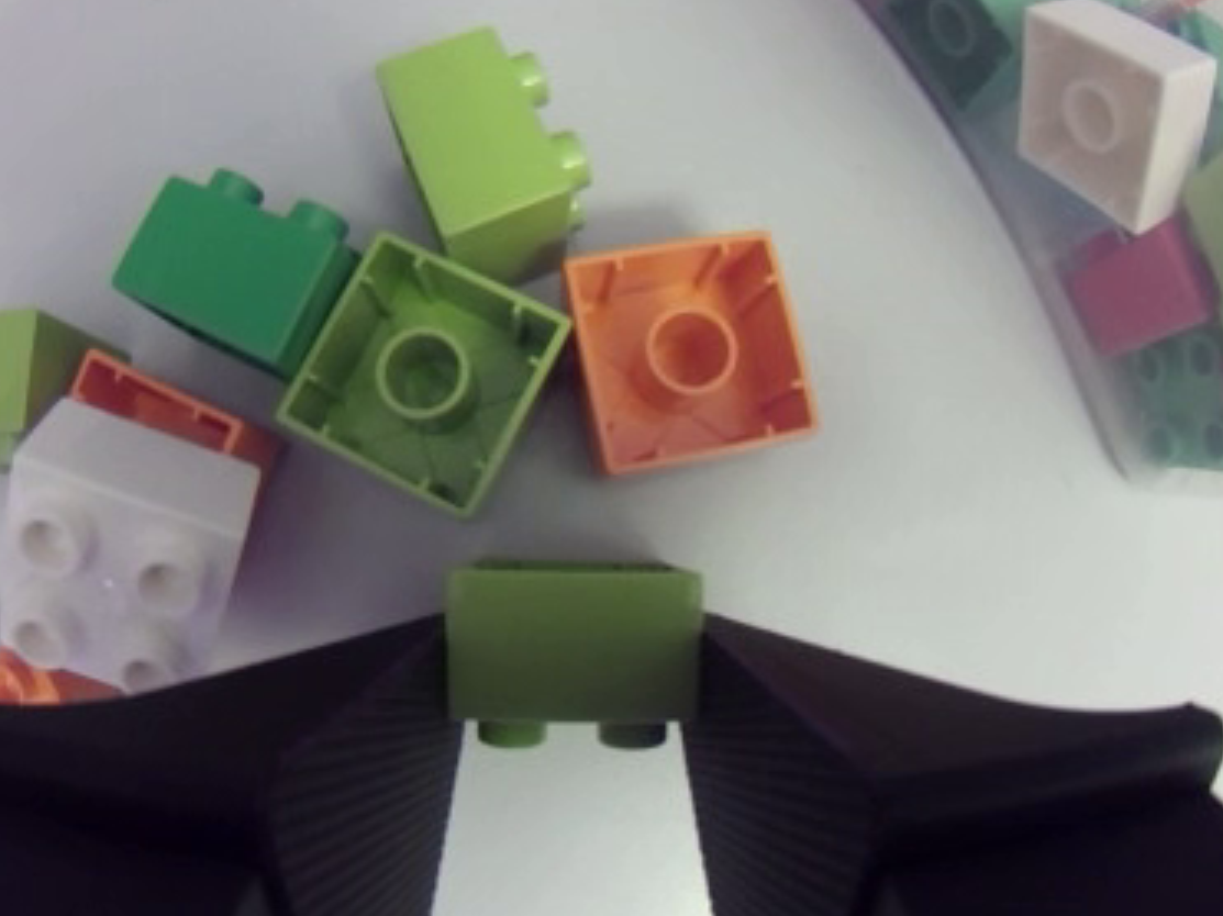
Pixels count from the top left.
What's the depth of the lime green brick seen at <571, 634> in this frame? Report lengths in m. 0.089 m
Before I do anything, I need to know how wide the orange brick seen at <697, 390> is. Report lengths in m. 0.031 m
